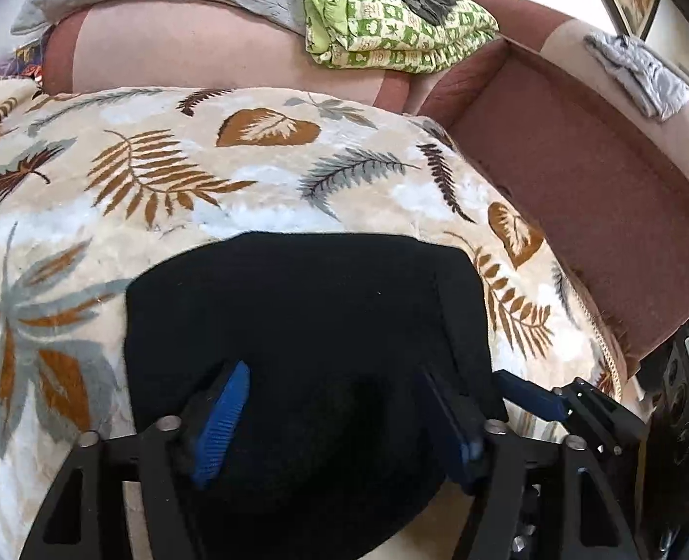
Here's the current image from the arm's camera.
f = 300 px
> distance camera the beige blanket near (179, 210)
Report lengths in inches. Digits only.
7.8
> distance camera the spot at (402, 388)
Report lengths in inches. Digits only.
5.4
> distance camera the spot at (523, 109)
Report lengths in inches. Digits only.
21.6
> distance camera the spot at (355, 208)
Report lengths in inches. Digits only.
11.3
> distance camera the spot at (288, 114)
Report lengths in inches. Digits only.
15.6
